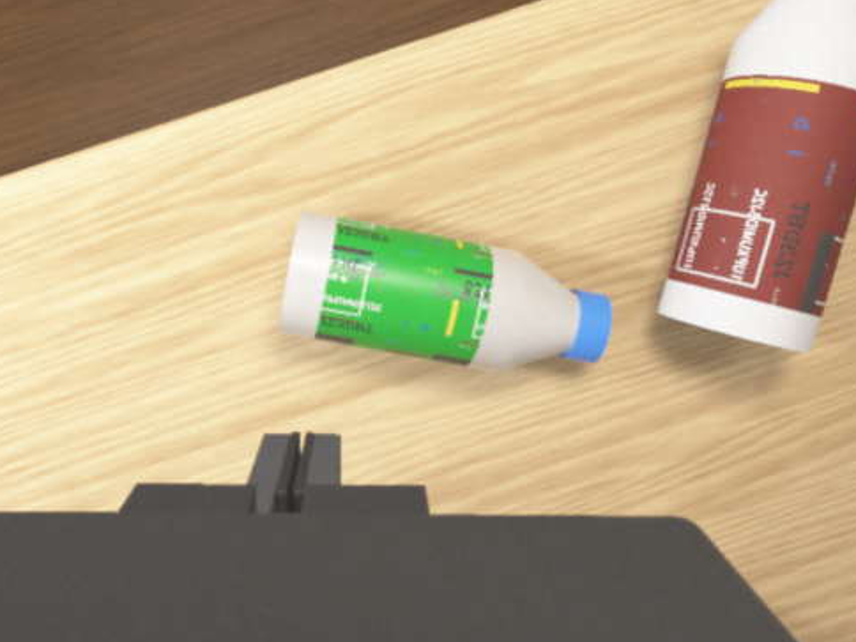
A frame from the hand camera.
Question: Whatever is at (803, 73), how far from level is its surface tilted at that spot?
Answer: 30°

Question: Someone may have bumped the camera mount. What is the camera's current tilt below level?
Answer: 78°

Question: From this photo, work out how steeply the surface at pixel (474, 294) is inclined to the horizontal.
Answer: 15°

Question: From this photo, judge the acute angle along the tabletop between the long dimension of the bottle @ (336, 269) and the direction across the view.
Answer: 12°

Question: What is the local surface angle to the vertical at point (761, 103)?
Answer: 37°

